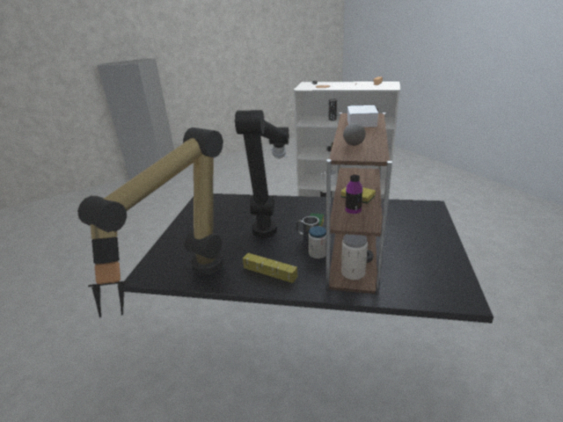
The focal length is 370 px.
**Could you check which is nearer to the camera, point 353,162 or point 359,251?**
point 353,162

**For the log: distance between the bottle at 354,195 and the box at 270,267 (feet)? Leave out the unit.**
1.3

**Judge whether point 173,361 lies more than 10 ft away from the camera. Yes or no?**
no

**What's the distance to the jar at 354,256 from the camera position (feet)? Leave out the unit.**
4.0

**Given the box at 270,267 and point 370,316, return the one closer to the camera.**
box at 270,267

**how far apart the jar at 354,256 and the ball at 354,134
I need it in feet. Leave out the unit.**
1.3

